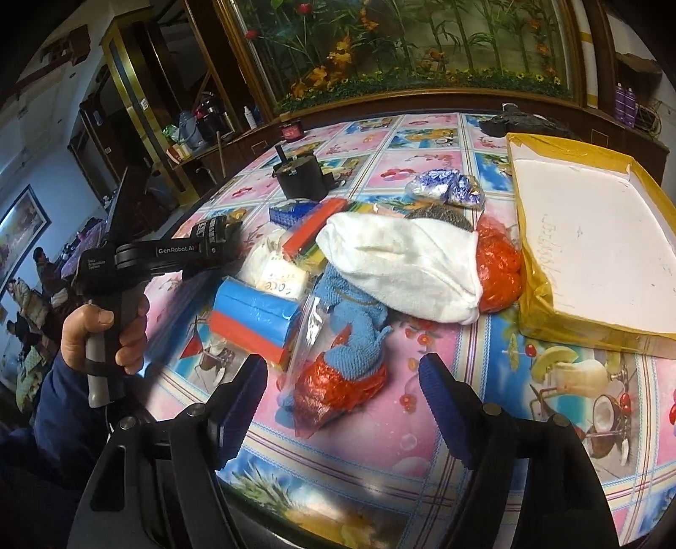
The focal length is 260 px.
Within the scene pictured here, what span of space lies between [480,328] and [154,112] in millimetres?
2617

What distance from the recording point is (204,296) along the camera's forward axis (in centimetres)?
28.4

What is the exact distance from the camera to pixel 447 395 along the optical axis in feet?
0.27

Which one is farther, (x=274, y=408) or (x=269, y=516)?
(x=274, y=408)

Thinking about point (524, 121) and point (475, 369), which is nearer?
point (475, 369)

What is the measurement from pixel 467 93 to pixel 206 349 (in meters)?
1.41

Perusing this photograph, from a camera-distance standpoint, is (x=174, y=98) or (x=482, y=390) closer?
(x=482, y=390)

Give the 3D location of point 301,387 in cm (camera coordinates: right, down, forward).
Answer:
(-2.3, 5.4, 14.1)

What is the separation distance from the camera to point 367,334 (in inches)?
6.24

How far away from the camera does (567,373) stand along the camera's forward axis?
12.8cm

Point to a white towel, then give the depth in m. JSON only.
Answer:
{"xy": [402, 258], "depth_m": 0.164}

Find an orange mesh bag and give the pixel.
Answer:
(499, 270)

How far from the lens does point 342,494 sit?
0.12 m

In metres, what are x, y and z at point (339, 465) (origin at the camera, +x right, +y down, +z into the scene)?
(-0.003, 0.106, 0.138)

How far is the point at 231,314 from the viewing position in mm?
192

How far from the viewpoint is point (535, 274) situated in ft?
0.47

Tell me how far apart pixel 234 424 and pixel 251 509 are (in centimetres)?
11.4

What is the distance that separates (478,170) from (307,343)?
342 mm

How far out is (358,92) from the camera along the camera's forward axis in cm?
108.9

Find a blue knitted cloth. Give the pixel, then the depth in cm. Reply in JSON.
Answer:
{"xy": [359, 334], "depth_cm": 16.0}
